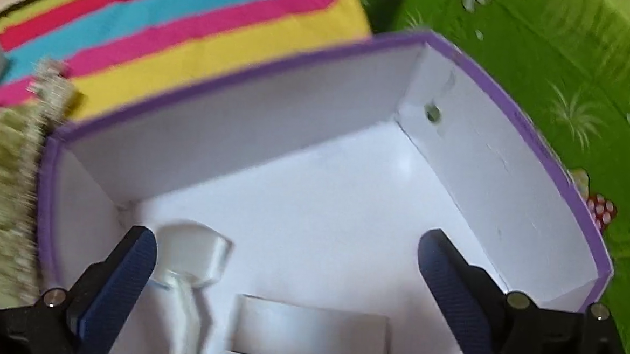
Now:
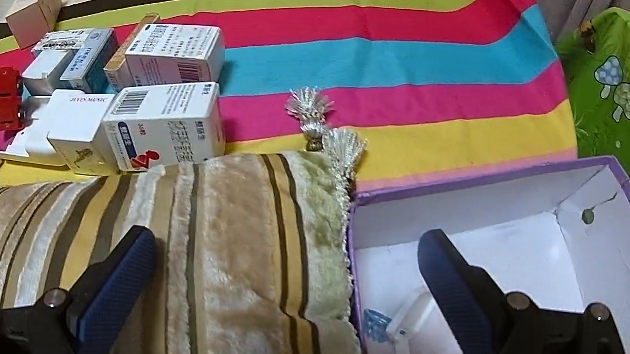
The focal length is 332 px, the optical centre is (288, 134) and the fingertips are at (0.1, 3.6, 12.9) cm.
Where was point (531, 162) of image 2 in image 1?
[280, 58]
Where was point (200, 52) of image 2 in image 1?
out of view
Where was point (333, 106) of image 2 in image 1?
[72, 67]
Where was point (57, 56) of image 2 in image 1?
out of view
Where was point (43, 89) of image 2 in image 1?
out of view
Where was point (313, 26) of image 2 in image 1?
[85, 7]
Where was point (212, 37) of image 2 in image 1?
out of view
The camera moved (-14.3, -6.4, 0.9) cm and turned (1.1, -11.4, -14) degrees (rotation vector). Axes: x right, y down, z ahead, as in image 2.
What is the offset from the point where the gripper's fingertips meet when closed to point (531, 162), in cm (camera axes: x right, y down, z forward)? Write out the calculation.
Same point in image 1: (280, 58)
Lens distortion: too large to triangulate
Depth: about 21.4 cm
Right of the camera: about 19.5 cm
Down from the camera: about 2.3 cm
From the fingertips = (right, down, depth) - fingertips = (19.5, 2.3, 21.4) - (0.1, 3.6, 12.9) = (19.4, -1.3, 8.5) cm
Would closing now pinch that exact spot? no
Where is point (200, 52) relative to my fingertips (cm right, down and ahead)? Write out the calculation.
Same point in image 1: out of view, so can't triangulate
Depth: about 22.1 cm
Right of the camera: about -6.1 cm
Down from the camera: about -5.7 cm
From the fingertips = (right, down, depth) - fingertips = (-6.1, -5.7, 22.1) - (0.1, 3.6, 12.9) = (-6.2, -9.3, 9.2) cm
Would closing now pinch that exact spot? no
